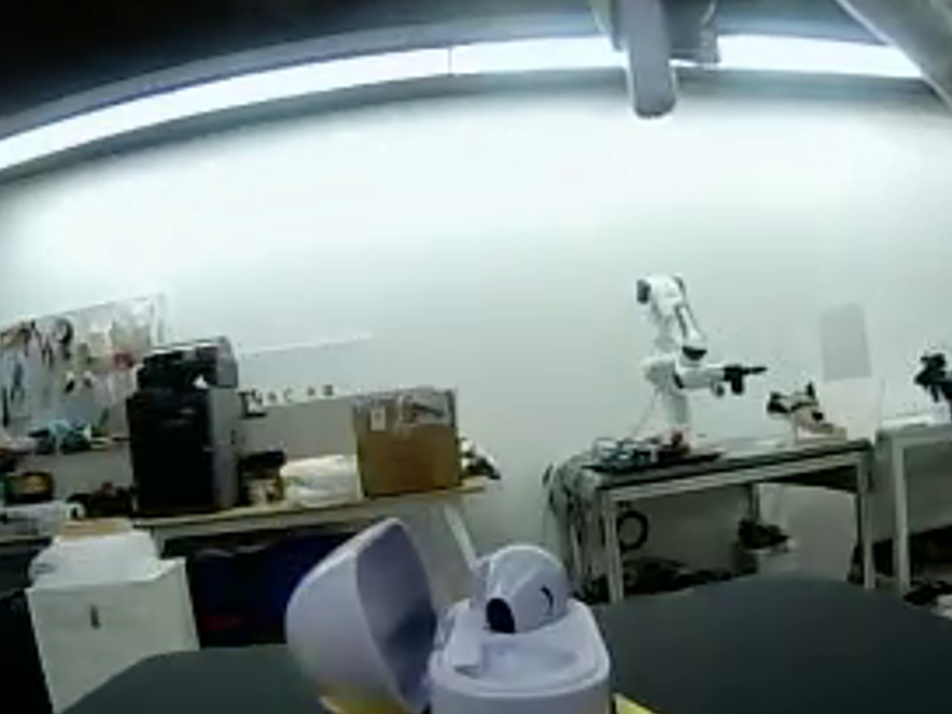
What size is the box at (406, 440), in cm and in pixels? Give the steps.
Real size ~ 34.2 cm
Edge pixels: (401, 390), (412, 491)
Size in pixels = sqrt((412 - 401)**2 + (491 - 390)**2) = 102 px
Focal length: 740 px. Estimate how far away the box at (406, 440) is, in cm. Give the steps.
Distance = focal length * real size / size in pixels = 740 * 34.2 / 102 = 248.1 cm
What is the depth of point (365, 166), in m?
3.093
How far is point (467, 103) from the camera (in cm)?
314.1
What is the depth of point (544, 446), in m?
3.030
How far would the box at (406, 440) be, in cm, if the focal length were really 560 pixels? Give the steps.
Distance = focal length * real size / size in pixels = 560 * 34.2 / 102 = 187.8 cm
